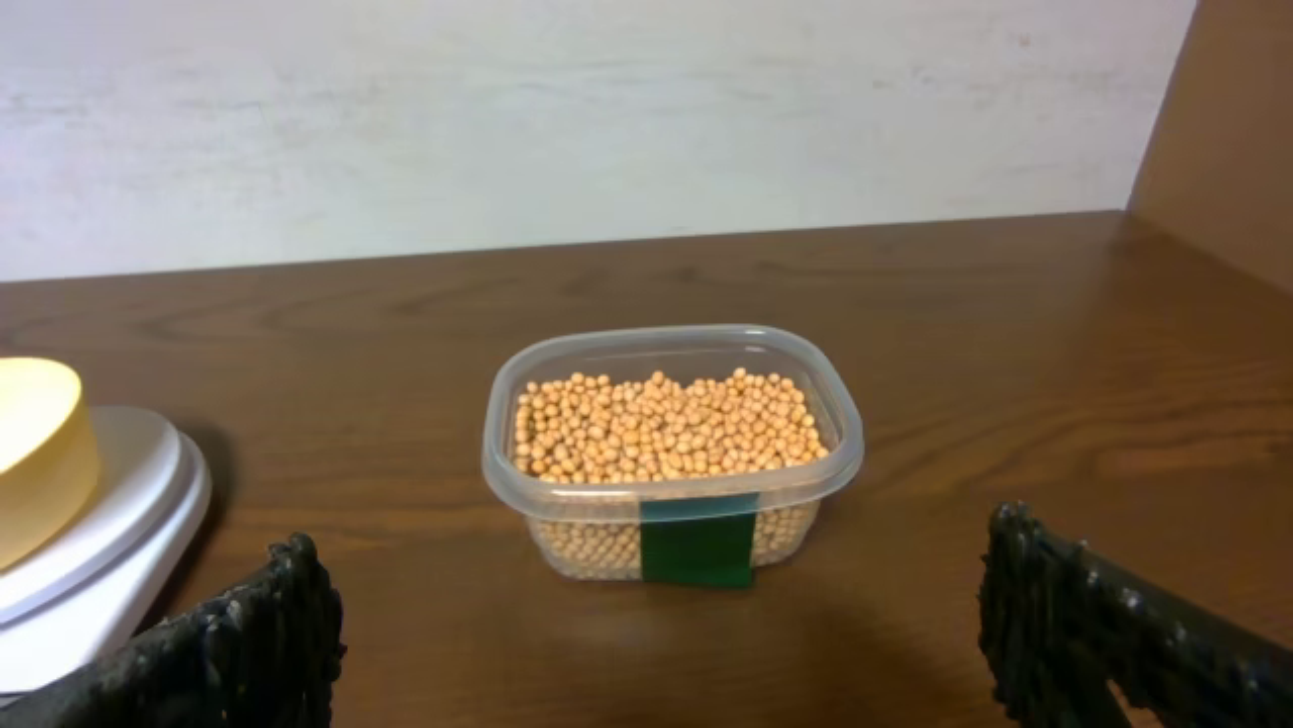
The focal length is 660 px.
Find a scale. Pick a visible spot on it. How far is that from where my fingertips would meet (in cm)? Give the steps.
Where the fingertips would meet: pixel (638, 602), depth ≈ 9.5 cm
Scale: pixel (77, 589), depth ≈ 27.0 cm
Ahead = object depth - fingertip depth = 27.0 - 9.5 = 17.5 cm
Right of the fingertips ≈ -23.4 cm
Down from the fingertips ≈ 6.0 cm
Distance = √(ahead² + right² + down²) = √(17.5² + (-23.4)² + 6.0²) = 29.8 cm
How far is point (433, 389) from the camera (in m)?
0.425
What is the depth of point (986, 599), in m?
0.084
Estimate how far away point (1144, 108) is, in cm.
59.7
